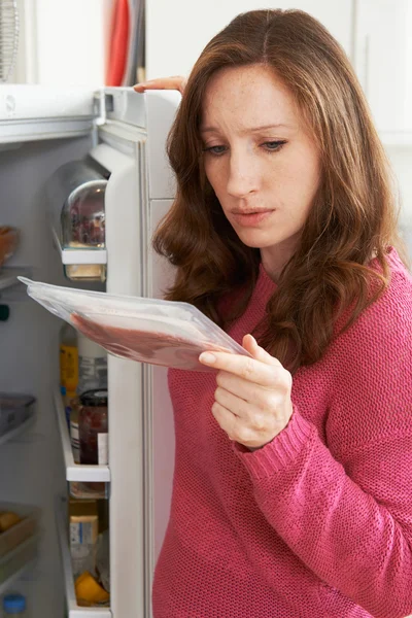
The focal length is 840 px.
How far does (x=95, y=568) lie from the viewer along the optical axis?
1.72 metres

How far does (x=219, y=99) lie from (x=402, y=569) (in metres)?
0.61

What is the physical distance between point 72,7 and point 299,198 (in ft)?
6.31

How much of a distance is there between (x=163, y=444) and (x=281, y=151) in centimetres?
59

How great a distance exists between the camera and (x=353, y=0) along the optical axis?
2266 mm

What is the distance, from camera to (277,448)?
36.6 inches

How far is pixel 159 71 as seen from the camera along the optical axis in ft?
7.41

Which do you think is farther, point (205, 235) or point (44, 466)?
point (44, 466)

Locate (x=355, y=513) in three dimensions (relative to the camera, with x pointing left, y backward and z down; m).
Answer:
(-0.17, -0.95, 0.23)

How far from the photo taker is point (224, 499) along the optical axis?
114cm

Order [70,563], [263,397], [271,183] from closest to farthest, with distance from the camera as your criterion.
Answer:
[263,397] → [271,183] → [70,563]

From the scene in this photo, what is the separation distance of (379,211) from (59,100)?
0.83 metres

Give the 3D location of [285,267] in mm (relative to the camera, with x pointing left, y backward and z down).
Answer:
(-109, -1150, -57)

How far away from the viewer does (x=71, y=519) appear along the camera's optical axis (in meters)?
1.72

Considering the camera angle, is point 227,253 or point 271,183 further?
point 227,253

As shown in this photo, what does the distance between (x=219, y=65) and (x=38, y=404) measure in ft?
4.45

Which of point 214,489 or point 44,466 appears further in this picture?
point 44,466

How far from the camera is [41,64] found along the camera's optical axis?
2.46 m

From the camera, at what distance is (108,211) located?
1.39 m

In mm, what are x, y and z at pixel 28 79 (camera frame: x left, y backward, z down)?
(515, -2443, -664)

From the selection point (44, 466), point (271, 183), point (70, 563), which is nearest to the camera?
point (271, 183)

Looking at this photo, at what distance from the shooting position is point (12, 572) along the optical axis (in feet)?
6.98

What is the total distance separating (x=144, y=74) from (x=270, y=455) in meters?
1.73
